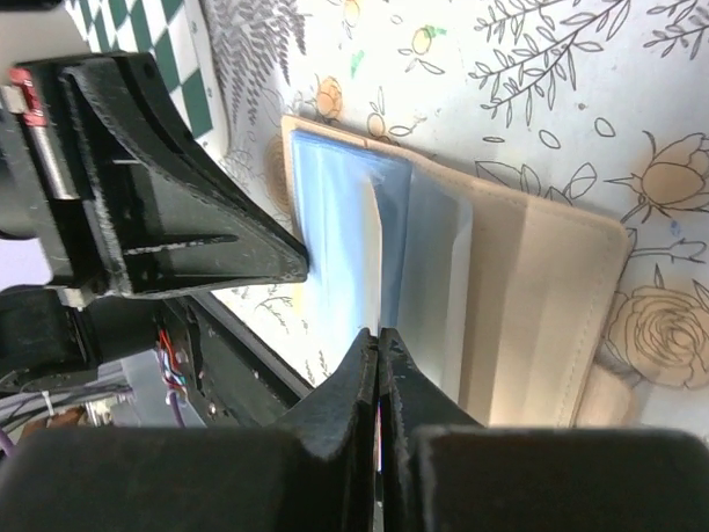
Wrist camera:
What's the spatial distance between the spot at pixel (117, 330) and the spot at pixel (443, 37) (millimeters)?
409
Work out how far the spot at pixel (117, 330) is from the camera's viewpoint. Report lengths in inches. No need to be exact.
18
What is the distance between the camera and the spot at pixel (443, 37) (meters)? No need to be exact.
0.15
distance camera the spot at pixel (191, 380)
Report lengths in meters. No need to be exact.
0.46
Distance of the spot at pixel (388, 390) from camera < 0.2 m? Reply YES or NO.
YES
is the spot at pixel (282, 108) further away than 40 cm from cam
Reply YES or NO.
NO
